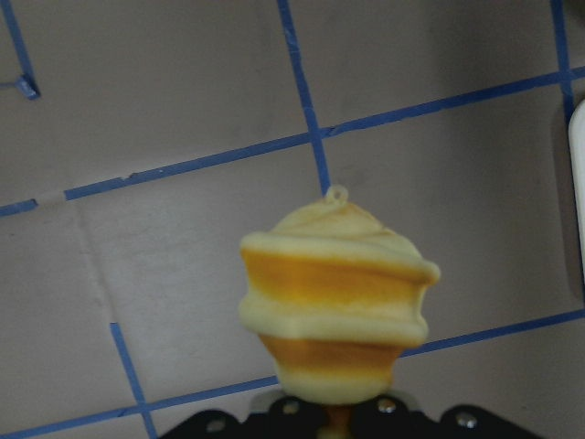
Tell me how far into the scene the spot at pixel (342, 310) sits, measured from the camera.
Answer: 4.4in
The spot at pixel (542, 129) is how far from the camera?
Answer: 15.8in
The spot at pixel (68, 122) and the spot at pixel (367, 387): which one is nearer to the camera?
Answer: The spot at pixel (367, 387)
